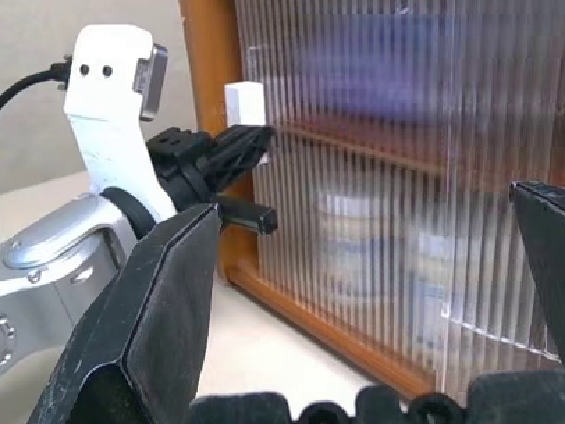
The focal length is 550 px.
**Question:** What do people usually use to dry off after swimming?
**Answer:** A towel

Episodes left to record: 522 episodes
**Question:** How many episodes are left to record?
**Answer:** There are 522 episodes left to record.

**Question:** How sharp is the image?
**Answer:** Somewhat soft and slightly blurry

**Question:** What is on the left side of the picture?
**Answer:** It is a white and grey robot arm with a black gripper.

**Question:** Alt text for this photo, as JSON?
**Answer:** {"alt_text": "A robot arm with a black gripper beside a wooden cabinet with a ribbed clear door"}

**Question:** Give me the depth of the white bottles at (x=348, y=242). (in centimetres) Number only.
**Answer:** 32.6

